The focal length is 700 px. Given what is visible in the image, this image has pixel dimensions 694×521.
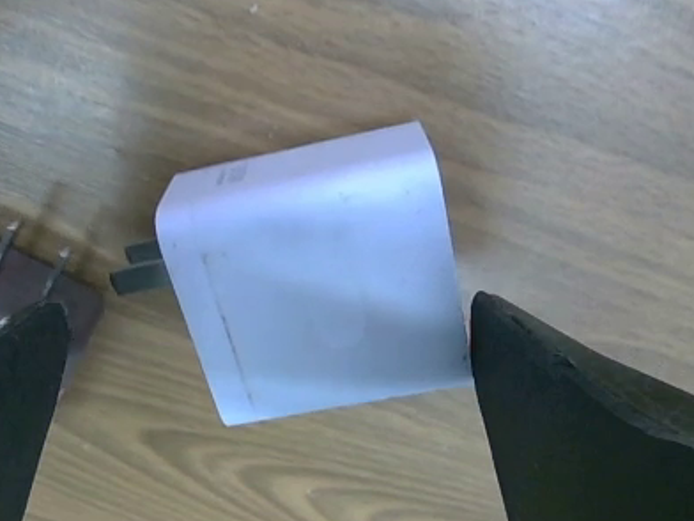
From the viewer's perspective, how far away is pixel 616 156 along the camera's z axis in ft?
0.527

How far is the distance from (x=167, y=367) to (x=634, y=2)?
14.0 cm

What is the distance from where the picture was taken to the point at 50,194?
0.524ft

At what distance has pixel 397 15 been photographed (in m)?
0.144

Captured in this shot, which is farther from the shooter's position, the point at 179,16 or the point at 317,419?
the point at 317,419

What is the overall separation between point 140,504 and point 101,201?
0.319ft

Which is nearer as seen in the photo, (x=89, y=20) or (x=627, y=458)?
(x=627, y=458)

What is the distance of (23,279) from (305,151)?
0.073 m

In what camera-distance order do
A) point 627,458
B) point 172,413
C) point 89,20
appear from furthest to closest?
point 172,413 → point 89,20 → point 627,458

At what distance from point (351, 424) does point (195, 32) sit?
11.0 cm

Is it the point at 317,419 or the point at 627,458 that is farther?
the point at 317,419

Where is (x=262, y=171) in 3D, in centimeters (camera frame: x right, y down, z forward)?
(-1.7, -1.8, 13.9)

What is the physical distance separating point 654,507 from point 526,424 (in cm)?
4.0

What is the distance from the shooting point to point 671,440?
3.00 inches

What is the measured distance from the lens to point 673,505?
0.073m

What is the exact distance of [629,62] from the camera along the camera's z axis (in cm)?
15.1

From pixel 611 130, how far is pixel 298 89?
7.0 centimetres

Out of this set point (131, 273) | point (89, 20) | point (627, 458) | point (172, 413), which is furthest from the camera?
point (172, 413)

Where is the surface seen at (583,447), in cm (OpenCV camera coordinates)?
(3.0, 2.4, 9.4)

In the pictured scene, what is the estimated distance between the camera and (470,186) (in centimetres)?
16.3

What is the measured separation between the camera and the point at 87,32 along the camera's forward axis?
14.3 centimetres

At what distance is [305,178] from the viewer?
130 mm

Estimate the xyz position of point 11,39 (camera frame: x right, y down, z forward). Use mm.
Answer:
(-72, -48, 143)
